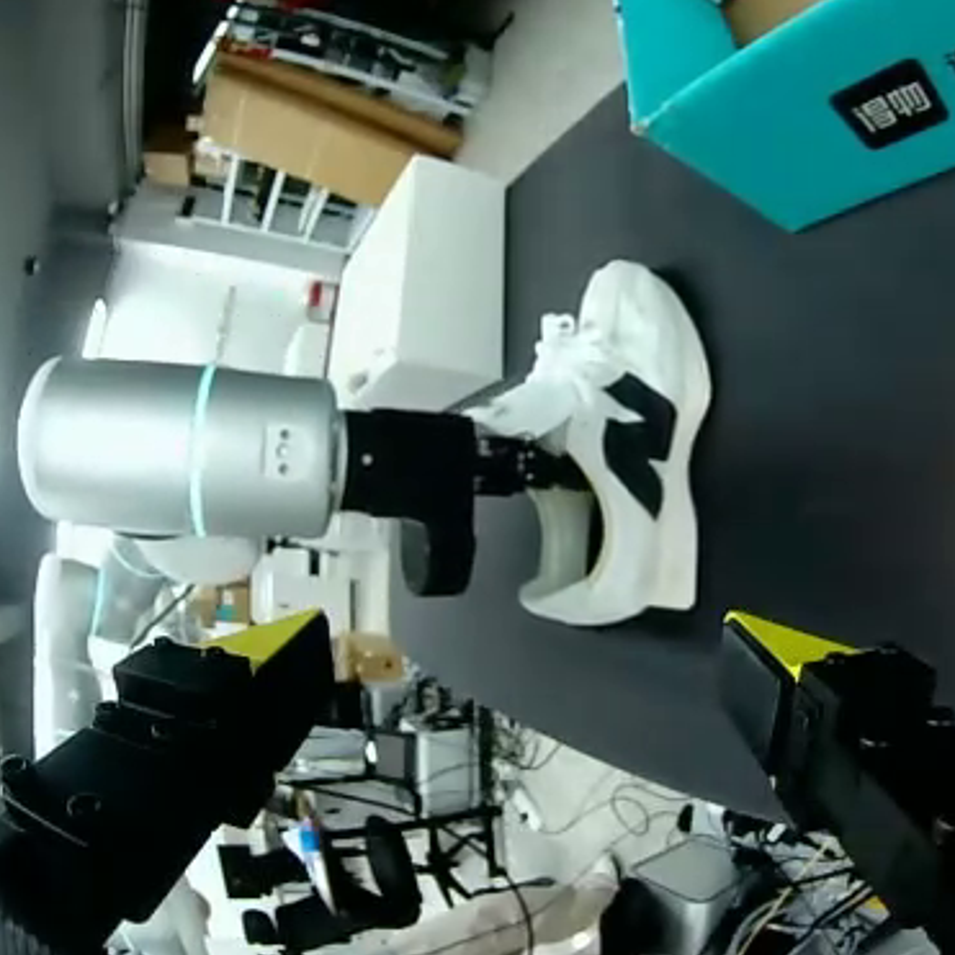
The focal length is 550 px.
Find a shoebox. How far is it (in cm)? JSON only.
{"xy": [889, 68], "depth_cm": 17.6}
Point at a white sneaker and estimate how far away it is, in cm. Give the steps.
Location: (613, 395)
Edge pixels: (569, 317), (648, 605)
Size in the image = sqrt((648 - 569)^2 + (605 - 317)^2) = 299 px
True size ≈ 22.7 cm
Depth = focal length * true size / size in the image = 550 * 22.7 / 299 = 41.8 cm
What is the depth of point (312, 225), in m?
4.549
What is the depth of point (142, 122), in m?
3.399
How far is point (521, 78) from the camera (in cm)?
260.9
